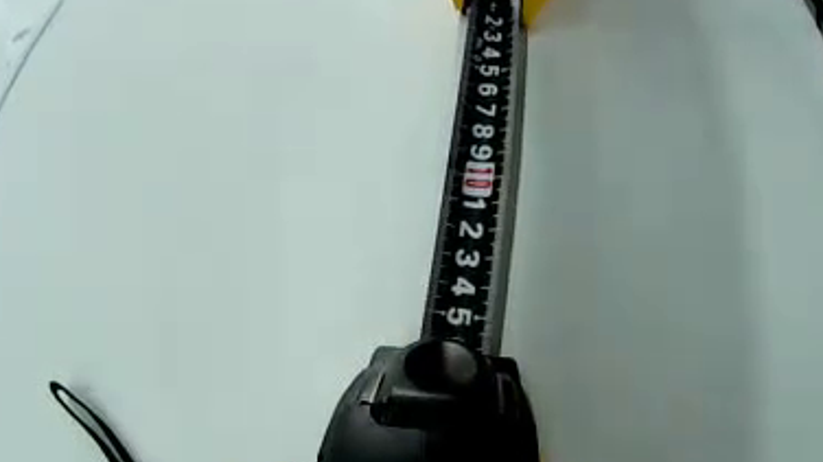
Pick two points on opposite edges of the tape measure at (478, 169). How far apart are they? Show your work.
Real size ≈ 2.6 cm
Edges: (448, 165), (517, 175)
Apparent size = √((517 - 448)² + (175 - 165)²) = 70 px
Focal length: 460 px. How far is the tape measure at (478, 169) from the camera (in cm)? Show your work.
Depth = focal length × real size / apparent size = 460 × 2.6 / 70 = 17.1 cm
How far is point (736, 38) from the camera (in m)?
0.195
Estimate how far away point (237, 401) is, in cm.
16.4
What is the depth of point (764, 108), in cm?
18.1
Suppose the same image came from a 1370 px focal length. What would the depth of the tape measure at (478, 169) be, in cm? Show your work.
Depth = focal length × real size / apparent size = 1370 × 2.6 / 70 = 50.9 cm
